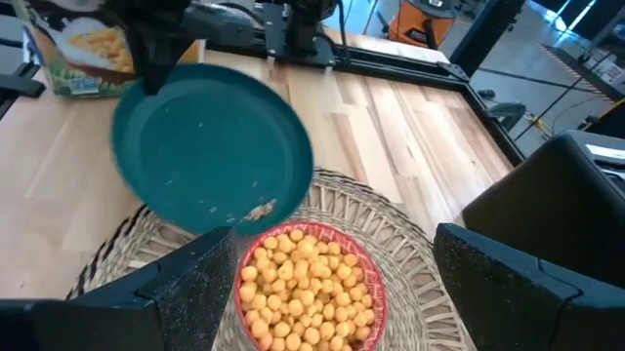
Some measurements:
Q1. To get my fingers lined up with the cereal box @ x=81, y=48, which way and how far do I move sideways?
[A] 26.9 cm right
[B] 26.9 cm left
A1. [B] 26.9 cm left

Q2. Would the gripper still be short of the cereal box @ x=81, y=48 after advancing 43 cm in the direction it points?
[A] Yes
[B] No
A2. [B] No

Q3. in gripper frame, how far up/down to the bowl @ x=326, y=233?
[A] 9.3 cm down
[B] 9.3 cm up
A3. [A] 9.3 cm down

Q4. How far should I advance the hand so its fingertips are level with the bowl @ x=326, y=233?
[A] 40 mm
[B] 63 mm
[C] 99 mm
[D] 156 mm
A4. [D] 156 mm

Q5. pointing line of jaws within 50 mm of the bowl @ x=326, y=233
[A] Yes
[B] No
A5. [B] No

